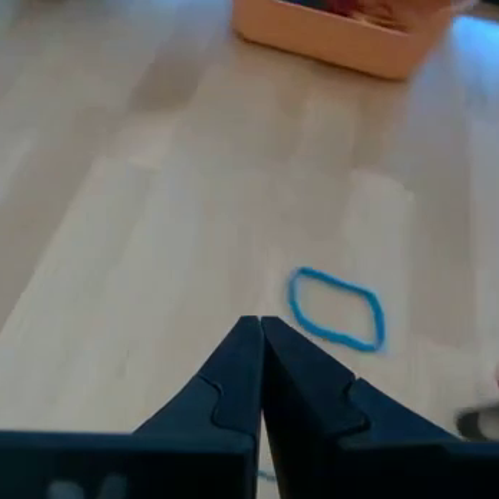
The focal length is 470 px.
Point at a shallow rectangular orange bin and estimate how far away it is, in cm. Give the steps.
Location: (385, 52)
Edges: (243, 36), (442, 36)
Apparent size = 442 − 243 = 199 px
True size ≈ 16.7 cm
Distance = focal length × true size / apparent size = 470 × 16.7 / 199 = 39.4 cm
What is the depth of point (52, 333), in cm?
27.1
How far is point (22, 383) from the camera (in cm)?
25.5
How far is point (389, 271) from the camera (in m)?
0.314
